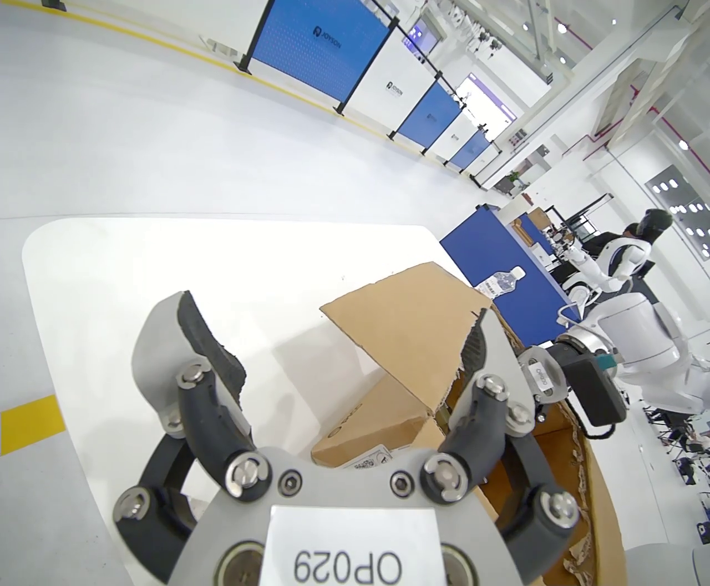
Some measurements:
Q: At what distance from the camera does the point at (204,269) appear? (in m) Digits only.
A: 0.32
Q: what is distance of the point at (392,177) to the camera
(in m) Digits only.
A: 3.22
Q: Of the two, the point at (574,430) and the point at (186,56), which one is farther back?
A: point at (186,56)
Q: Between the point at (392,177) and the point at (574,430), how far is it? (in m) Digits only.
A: 3.32
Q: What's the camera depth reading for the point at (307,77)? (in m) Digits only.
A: 2.72
